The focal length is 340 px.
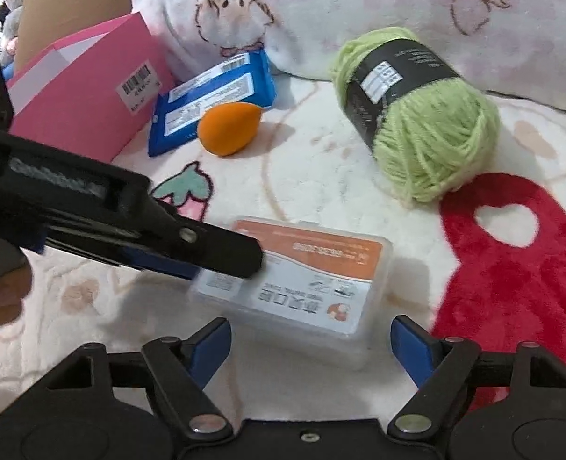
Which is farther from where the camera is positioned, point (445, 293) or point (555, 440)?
point (445, 293)

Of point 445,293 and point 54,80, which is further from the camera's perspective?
point 54,80

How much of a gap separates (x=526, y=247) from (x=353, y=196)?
3.99 inches

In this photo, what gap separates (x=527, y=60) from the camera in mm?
189

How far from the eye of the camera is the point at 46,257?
9.96 inches

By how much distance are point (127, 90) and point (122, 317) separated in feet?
0.724

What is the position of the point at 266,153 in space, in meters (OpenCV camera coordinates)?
(-0.012, -0.054, 0.245)

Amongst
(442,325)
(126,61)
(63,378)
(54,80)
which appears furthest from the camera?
(126,61)

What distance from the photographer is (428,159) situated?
6.01 inches

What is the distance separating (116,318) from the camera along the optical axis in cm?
19.7

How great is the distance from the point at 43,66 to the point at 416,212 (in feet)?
1.814

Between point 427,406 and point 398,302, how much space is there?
3.90 inches

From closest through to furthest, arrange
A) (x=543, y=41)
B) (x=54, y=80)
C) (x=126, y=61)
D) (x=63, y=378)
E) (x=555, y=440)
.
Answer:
(x=555, y=440), (x=63, y=378), (x=543, y=41), (x=54, y=80), (x=126, y=61)

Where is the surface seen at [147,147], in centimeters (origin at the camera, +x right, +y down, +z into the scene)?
(-12.4, -7.5, 30.2)

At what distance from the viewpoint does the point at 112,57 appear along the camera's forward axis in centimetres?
27.5

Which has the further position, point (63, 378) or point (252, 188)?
point (252, 188)

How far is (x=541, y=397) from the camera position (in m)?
0.055

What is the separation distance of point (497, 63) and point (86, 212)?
267mm

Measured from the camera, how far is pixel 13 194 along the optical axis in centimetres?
9.5

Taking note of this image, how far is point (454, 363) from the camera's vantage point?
0.077 m

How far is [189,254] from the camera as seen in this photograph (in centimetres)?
14.4

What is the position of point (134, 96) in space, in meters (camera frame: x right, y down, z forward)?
(-0.148, -0.131, 0.312)

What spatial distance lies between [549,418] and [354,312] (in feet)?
0.260
